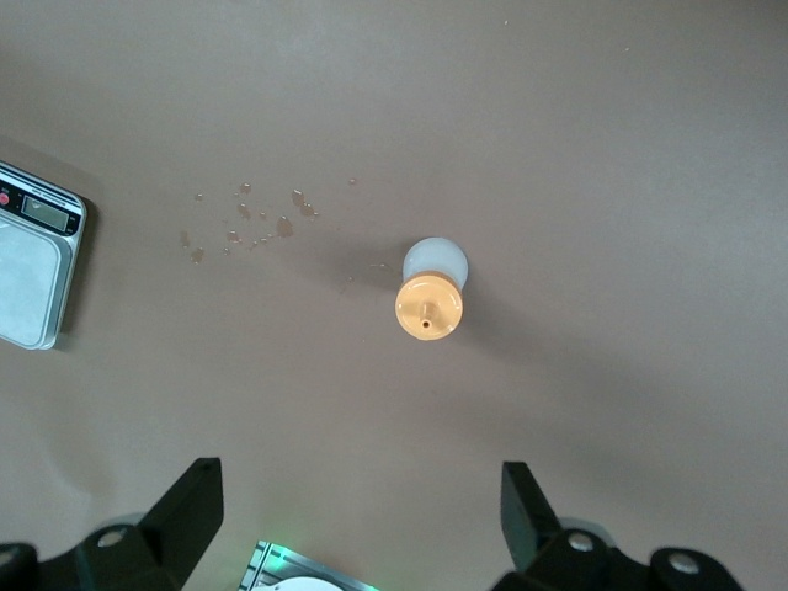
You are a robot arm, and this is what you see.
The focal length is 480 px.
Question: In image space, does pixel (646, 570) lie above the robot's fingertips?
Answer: Nope

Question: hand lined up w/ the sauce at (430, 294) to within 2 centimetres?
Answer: Nope

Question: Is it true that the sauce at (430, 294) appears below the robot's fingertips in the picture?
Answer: Nope

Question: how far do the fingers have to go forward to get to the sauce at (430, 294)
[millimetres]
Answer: 213 millimetres

